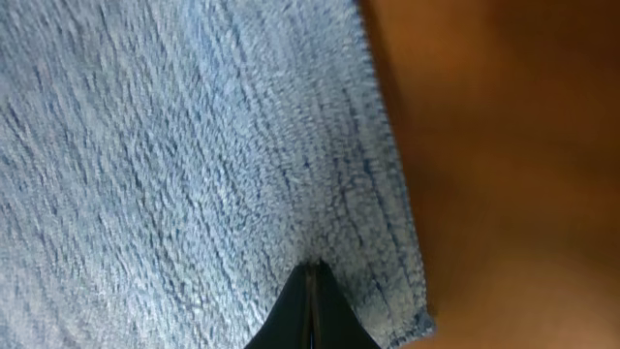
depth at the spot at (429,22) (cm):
8
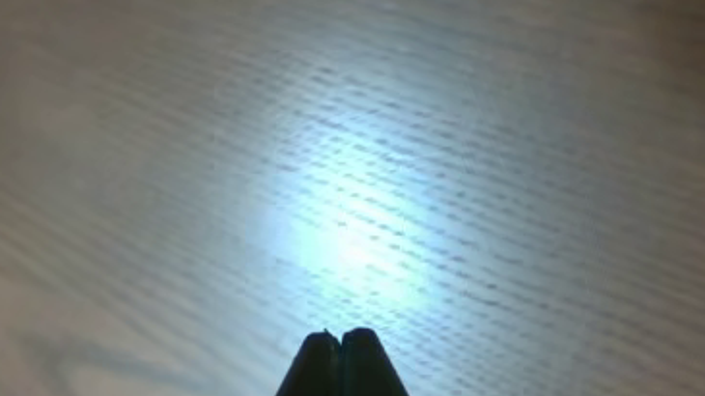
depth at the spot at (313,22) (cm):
18
